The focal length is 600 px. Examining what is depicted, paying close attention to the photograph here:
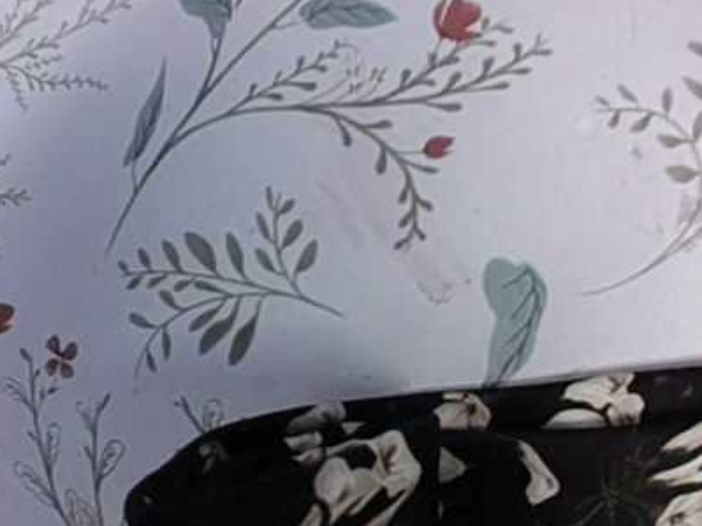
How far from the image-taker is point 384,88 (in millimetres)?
128

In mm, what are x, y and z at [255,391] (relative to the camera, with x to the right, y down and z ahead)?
(-21, 28, 128)

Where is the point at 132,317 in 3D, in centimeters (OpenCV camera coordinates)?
(-5.3, 1.3, 13.8)

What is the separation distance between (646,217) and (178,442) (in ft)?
0.374

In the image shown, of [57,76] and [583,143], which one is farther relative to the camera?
[57,76]

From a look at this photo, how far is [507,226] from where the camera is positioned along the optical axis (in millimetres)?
119

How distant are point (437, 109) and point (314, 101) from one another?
0.028 meters

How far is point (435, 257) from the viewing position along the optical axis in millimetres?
122

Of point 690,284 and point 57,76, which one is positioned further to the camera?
point 57,76

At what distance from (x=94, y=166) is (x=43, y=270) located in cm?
3.2

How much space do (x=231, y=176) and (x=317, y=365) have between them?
0.155ft

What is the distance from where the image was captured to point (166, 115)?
0.141 m

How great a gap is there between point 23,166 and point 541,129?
0.137 m

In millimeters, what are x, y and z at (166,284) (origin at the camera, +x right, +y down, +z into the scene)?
(-43, 5, 137)

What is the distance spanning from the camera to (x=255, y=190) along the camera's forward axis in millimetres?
133

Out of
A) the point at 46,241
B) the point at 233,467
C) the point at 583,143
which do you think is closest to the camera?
the point at 233,467

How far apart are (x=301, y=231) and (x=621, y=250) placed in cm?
6.7

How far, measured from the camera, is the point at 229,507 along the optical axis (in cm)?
6.8

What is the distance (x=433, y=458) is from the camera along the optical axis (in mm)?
101

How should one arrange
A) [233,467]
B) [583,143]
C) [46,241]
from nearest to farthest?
1. [233,467]
2. [583,143]
3. [46,241]

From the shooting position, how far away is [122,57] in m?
0.147

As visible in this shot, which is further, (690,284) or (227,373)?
(227,373)

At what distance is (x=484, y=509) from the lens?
0.106 meters
